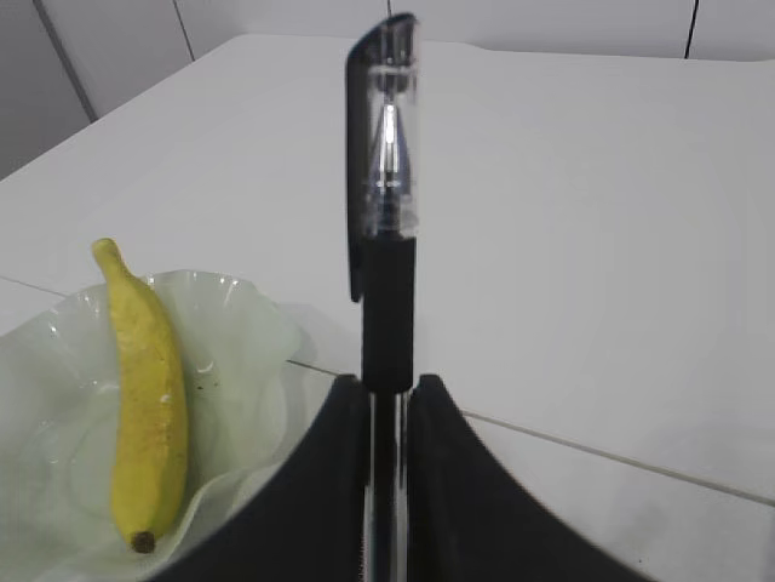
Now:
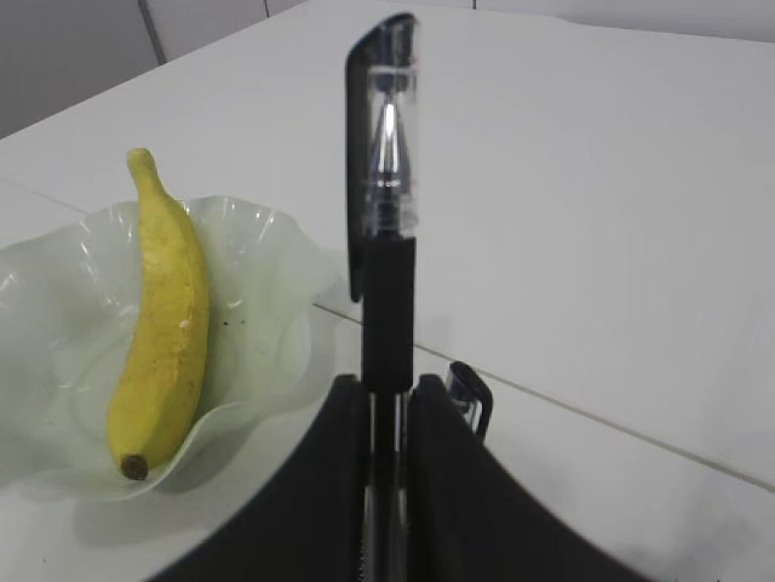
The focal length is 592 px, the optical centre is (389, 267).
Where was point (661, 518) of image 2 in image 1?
[600, 516]
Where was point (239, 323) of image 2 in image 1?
[212, 385]
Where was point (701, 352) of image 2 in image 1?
[621, 363]
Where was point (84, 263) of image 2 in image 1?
[58, 349]
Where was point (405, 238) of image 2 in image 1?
moved
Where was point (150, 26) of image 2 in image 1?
[73, 74]
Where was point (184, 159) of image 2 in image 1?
[135, 224]
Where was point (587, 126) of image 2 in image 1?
[508, 156]
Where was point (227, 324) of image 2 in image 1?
[201, 388]
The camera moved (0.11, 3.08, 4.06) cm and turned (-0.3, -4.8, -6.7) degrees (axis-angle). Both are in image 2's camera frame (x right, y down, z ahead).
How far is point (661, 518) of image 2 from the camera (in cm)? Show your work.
In image 1: (600, 516)
Lens distortion: small
With the camera's turn undone = (600, 516) rotated by (0.3, 4.8, 6.7) degrees = (625, 547)
Parallax in x = 625 - 661 = -36 px
Pixels from centre = 625 - 389 = 236 px
Depth = (focal length * move right - pixels from centre * move ahead) / parallax = (592 * 0.11 - 236 * 4.06) / (-36) = (65.12 - 958.16) / (-36) = -893.04 / (-36) = 24.8 cm
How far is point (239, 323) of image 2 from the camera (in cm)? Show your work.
In image 1: (212, 385)
Lens distortion: small
With the camera's turn undone = (212, 385) rotated by (0.3, 4.8, 6.7) degrees = (253, 361)
Parallax in y = 361 - 323 = 38 px
Pixels from centre = 361 - 267 = 94 px
Depth = (focal length * move down - pixels from centre * move ahead) / parallax = (592 * 3.08 - 94 * 4.06) / 38 = (1823.36 - 381.64) / 38 = 1441.72 / 38 = 37.9 cm
